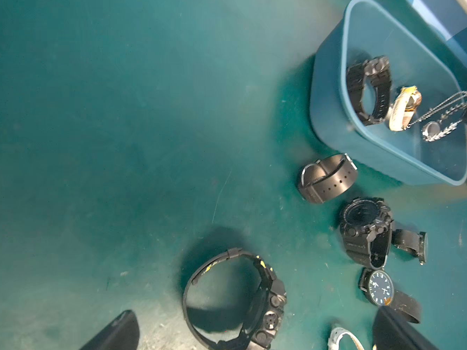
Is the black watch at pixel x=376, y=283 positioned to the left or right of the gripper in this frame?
right
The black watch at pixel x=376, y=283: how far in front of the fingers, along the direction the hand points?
roughly 12.9 cm
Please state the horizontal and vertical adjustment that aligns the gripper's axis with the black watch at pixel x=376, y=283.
right by 14.0 cm, down by 14.7 cm
